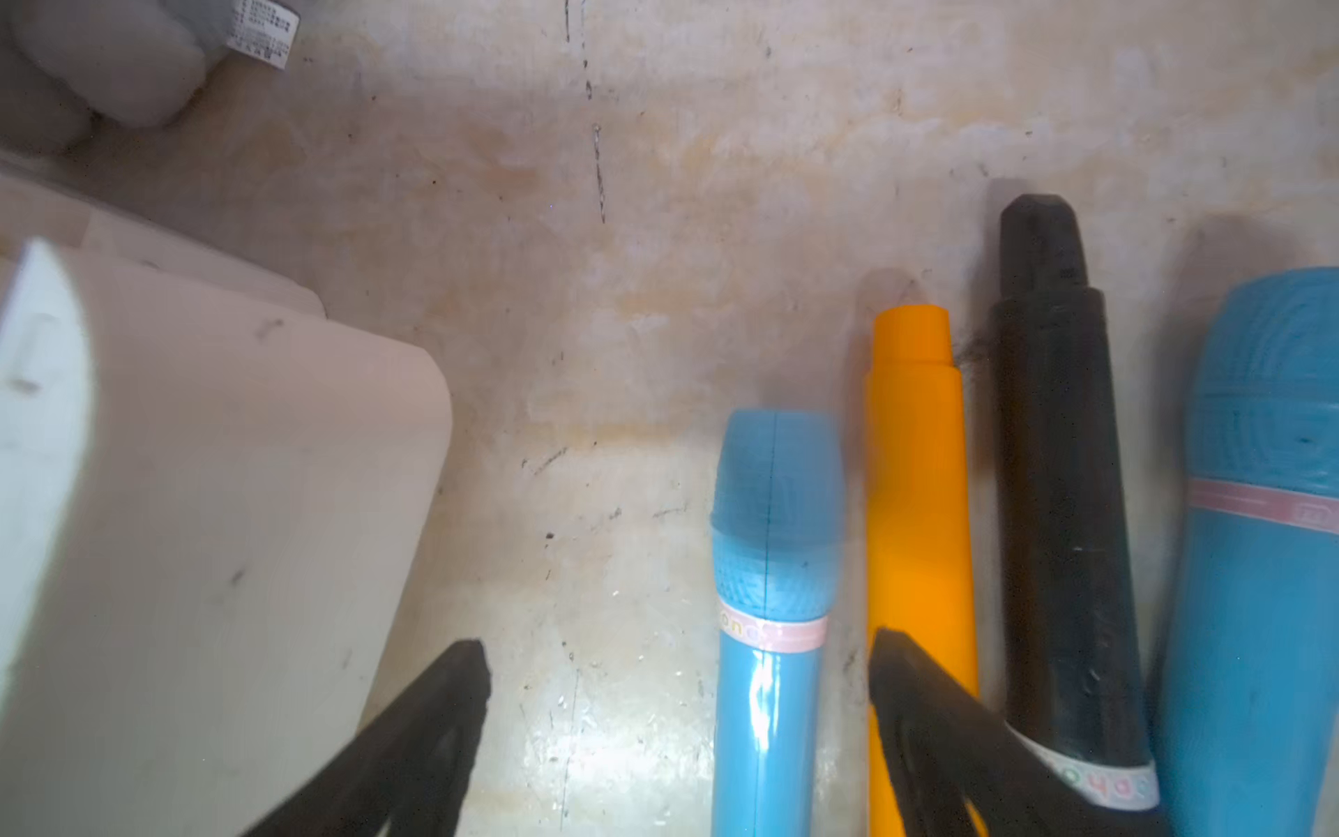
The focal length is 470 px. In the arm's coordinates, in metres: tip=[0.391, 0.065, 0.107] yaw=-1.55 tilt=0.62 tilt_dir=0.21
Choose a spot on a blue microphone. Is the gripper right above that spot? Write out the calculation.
Blue microphone: pixel (771, 579)
Where the gripper would land: (706, 586)
Error right in the picture ≈ 0.023 m
Error up in the picture ≈ 0.010 m
Picture right, in the arm's axes = (cos(yaw), sin(yaw)) = (cos(-1.55), sin(-1.55)) = (0.021, -1.000)
Picture up, in the arm's axes = (-sin(yaw), cos(yaw)) = (1.000, 0.021)
Move = error right * picture right + error up * picture up = 0.023 * (0.021, -1.000) + 0.010 * (1.000, 0.021) = (0.010, -0.023) m
New position = tip + move = (0.391, 0.065) + (0.010, -0.023) = (0.401, 0.042) m
Length of the move = sqrt(0.010^2 + (-0.023)^2) = 0.025 m
Lined up (within 0.02 m)? 0.025 >= 0.02, so no
